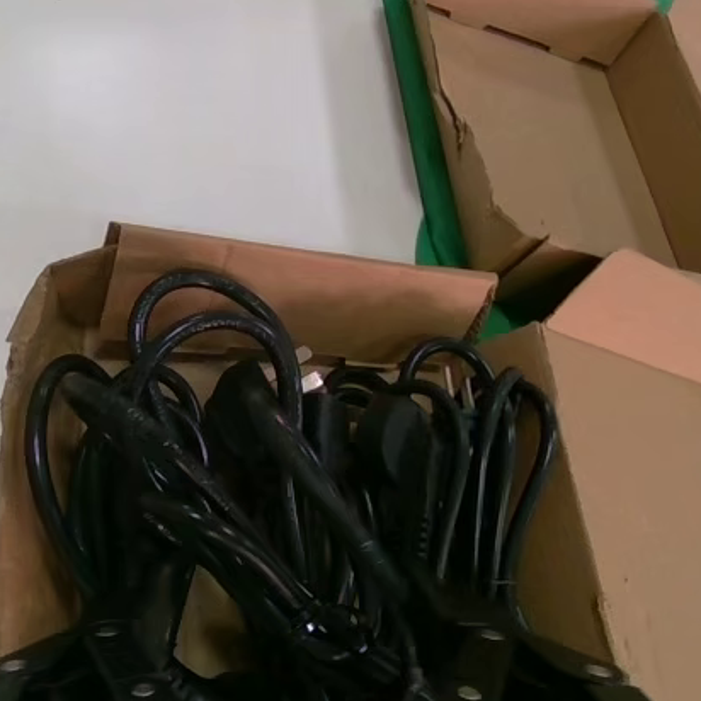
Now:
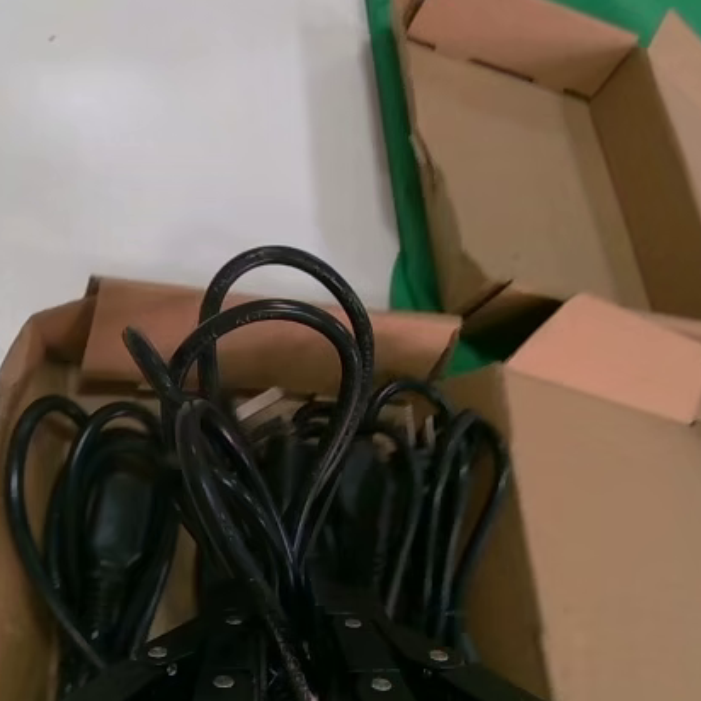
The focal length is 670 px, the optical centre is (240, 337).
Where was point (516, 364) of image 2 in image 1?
[555, 324]
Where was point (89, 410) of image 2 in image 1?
[110, 372]
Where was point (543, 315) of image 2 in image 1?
[582, 272]
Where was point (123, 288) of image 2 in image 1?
[145, 236]
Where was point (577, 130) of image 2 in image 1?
[596, 98]
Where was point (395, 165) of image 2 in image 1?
[416, 130]
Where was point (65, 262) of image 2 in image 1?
[78, 223]
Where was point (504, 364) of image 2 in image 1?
[543, 324]
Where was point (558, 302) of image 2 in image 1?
[598, 258]
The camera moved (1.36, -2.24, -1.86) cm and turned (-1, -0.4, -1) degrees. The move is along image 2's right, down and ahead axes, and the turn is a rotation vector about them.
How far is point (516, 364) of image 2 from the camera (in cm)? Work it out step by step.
In image 1: (555, 324)
Lens distortion: small
Corrected for the turn = (555, 324) rotated by (1, 0.4, 1) degrees = (561, 318)
Shift in y = 318 − 364 = -46 px
Pixels from centre = 318 − 337 = -19 px
Depth = (focal length × move down − pixels from centre × move ahead) ÷ shift = (670 × (-2.24) − (-19) × (-1.86)) ÷ (-46) = (-1500.8 − 35.34) ÷ (-46) = -1536.14 ÷ (-46) = 33.4 cm
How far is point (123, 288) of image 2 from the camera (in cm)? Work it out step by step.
In image 1: (145, 236)
Lens distortion: small
Corrected for the turn = (145, 236) rotated by (1, 0.4, 1) degrees = (151, 223)
Shift in y = 223 − 288 = -65 px
Pixels from centre = 223 − 337 = -114 px
Depth = (focal length × move down − pixels from centre × move ahead) ÷ shift = (670 × (-2.24) − (-114) × (-1.86)) ÷ (-65) = (-1500.8 − 212.04) ÷ (-65) = -1712.84 ÷ (-65) = 26.4 cm
